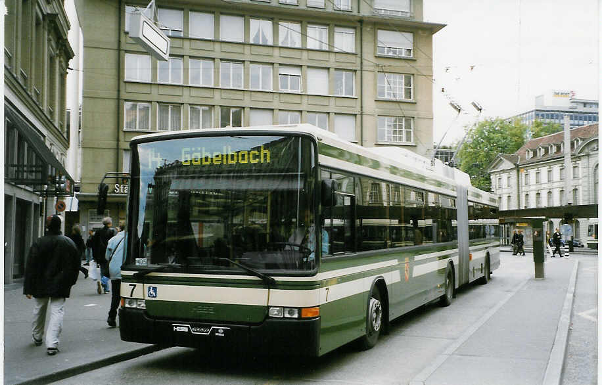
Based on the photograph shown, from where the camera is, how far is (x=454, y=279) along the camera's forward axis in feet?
49.1

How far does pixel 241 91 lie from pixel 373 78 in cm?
854

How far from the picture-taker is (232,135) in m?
7.26

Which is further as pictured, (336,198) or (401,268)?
(401,268)

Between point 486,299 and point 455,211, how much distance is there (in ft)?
7.77

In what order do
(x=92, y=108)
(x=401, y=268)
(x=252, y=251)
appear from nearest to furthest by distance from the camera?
(x=252, y=251), (x=401, y=268), (x=92, y=108)

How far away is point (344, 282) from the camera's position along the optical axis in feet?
25.3

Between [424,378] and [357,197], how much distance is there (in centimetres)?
252

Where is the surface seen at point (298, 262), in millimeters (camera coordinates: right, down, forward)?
(-31, 735, 6816)

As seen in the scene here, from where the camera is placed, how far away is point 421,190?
12.1 metres

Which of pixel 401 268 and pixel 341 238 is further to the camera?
pixel 401 268

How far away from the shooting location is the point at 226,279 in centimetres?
697

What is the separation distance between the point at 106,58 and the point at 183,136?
31260 mm

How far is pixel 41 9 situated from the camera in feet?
69.9

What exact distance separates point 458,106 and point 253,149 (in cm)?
2052

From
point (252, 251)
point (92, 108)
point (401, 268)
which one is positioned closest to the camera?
point (252, 251)

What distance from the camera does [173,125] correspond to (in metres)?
37.8

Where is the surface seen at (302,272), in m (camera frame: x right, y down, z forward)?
(0.02, 0.84, 6.77)

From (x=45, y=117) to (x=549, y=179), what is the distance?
207 feet

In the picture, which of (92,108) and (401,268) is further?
(92,108)

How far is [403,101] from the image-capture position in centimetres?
4144

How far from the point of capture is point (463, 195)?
16.9m

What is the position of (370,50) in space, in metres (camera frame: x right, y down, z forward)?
(4.29, -8.77, 40.22)
